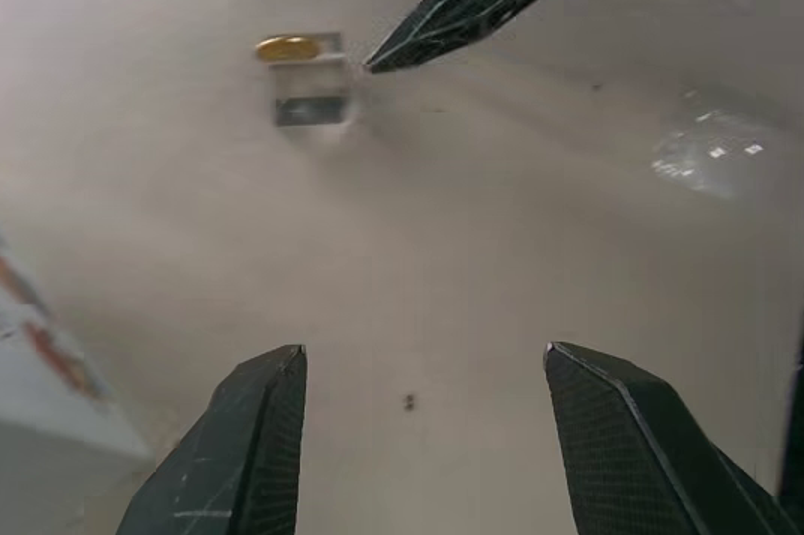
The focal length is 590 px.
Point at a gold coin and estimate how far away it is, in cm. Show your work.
Position in the image: (273, 50)
Edge pixels: (256, 50), (319, 47)
Apparent size = √((319 - 256)² + (50 - 47)²) = 63 px
True size ≈ 2.4 cm
Depth = focal length · true size / apparent size = 590 · 2.4 / 63 = 22.5 cm
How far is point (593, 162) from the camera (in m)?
0.224
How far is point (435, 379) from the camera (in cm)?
18.8
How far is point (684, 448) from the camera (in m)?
0.066
